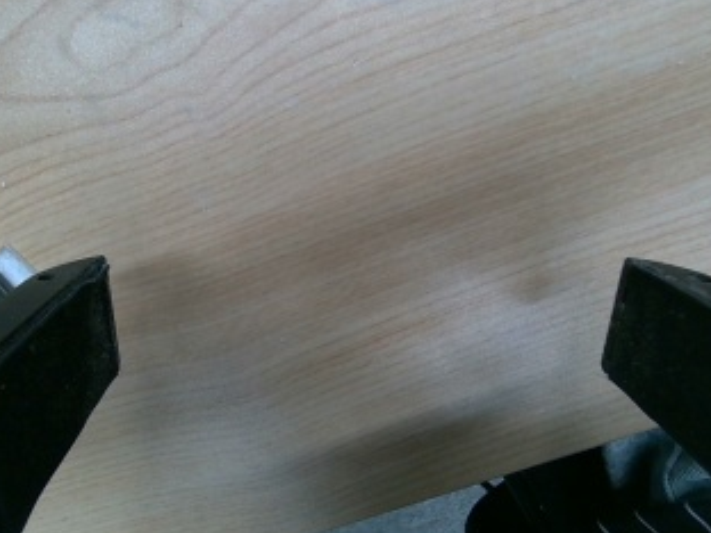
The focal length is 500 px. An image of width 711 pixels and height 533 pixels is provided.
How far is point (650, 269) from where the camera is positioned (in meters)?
0.083

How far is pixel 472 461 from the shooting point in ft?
0.399

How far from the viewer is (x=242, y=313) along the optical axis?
0.109 metres

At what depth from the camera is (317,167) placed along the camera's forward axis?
0.335ft

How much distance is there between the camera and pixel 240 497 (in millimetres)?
121

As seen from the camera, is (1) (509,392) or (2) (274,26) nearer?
(2) (274,26)

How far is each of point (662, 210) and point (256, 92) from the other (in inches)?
3.45

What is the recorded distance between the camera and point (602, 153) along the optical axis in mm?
106

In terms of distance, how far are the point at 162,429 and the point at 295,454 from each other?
0.033 metres

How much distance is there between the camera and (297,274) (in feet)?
0.353

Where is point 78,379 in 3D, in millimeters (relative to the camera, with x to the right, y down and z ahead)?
(-42, 17, 71)

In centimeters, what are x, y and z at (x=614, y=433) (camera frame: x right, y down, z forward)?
(6.0, 3.9, 12.2)

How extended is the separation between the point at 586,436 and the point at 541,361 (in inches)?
0.91

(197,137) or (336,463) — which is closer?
(197,137)

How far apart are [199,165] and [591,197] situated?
0.082 metres

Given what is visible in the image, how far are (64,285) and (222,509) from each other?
7.9 centimetres

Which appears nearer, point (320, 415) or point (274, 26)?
point (274, 26)

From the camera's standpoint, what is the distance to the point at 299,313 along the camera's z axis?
0.110 metres

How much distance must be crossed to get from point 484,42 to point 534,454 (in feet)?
0.306

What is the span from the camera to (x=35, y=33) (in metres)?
0.092

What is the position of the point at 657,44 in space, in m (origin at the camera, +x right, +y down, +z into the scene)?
(0.058, -0.043, 0.101)
